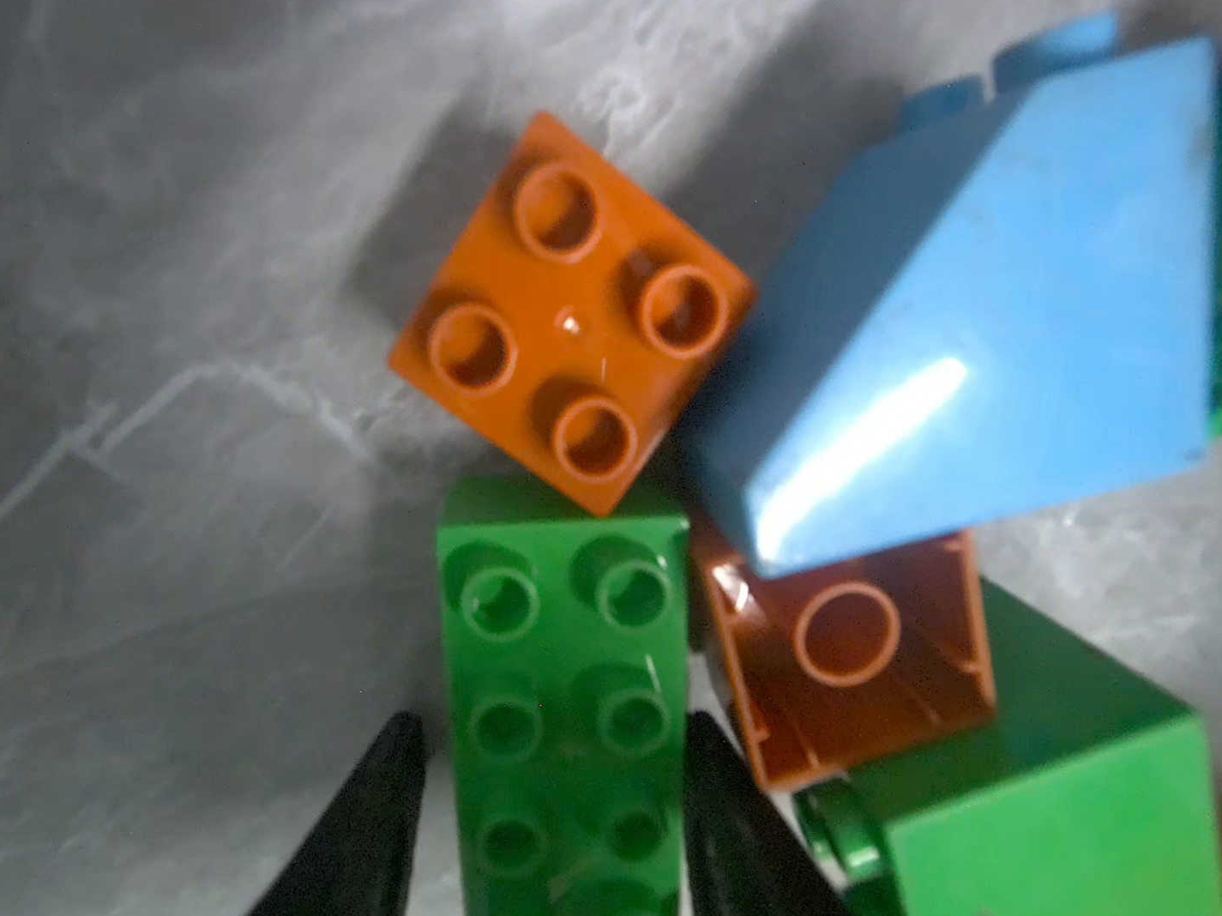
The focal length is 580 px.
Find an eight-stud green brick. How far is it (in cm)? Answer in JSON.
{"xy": [566, 640], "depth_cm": 7.2}
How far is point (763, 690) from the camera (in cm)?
7.9
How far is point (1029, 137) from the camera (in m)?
0.05
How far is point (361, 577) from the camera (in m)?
0.09
